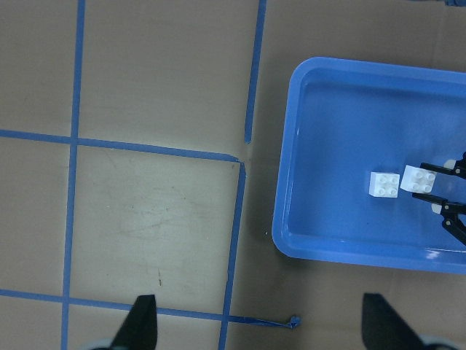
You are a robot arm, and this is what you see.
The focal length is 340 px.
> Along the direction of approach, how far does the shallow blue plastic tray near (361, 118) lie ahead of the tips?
0.318 m
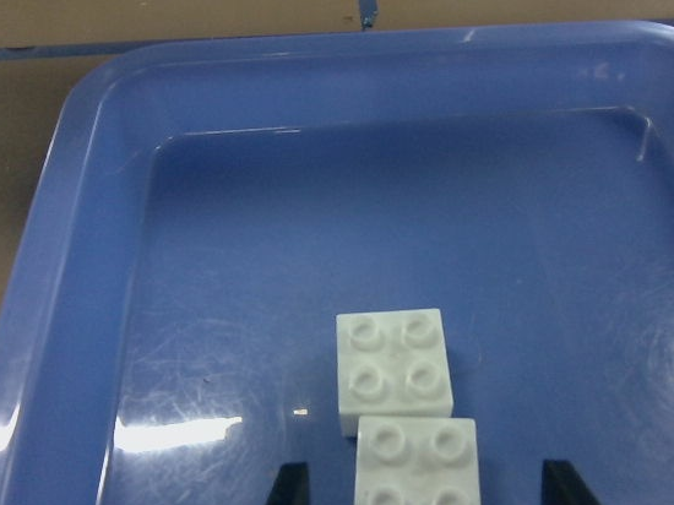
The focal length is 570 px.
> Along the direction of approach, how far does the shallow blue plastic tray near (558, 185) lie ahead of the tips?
0.080 m
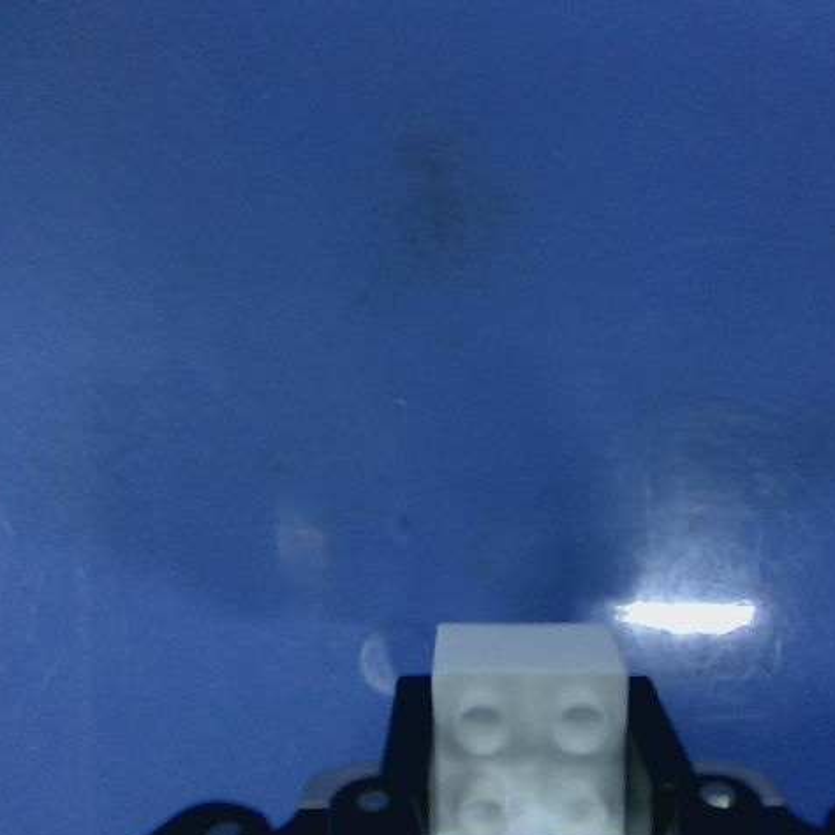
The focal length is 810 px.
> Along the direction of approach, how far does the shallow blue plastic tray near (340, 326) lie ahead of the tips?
0.005 m
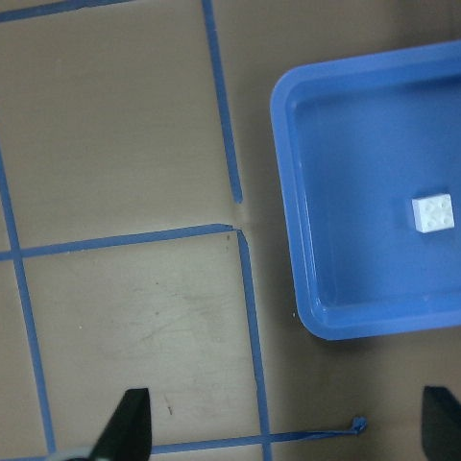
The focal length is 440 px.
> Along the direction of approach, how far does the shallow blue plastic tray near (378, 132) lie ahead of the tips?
0.313 m
